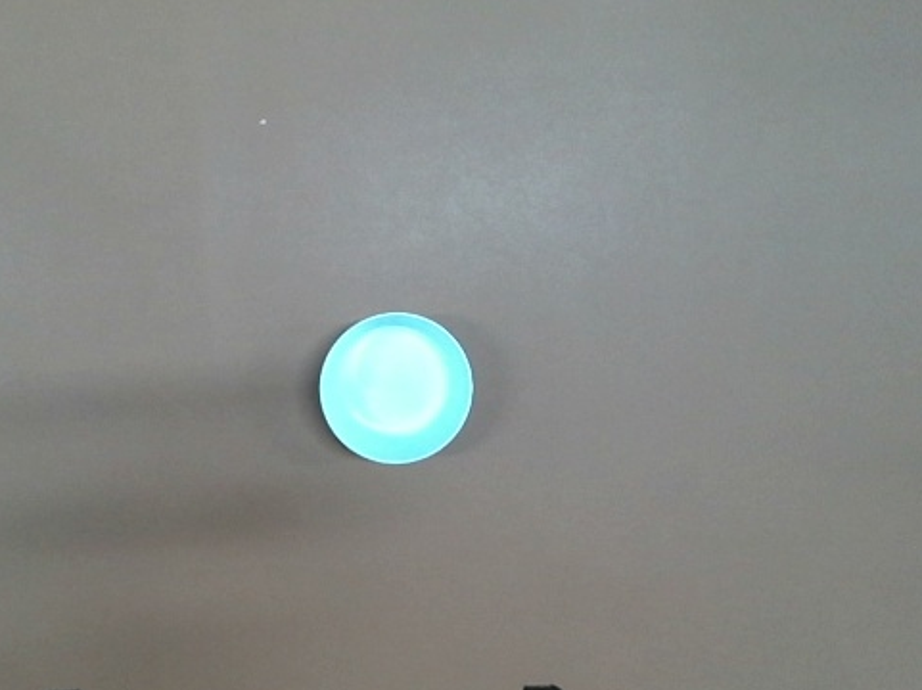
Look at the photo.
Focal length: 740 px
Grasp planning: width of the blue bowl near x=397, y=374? 12.2 centimeters.
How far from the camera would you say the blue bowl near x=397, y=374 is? 61.2 centimeters.
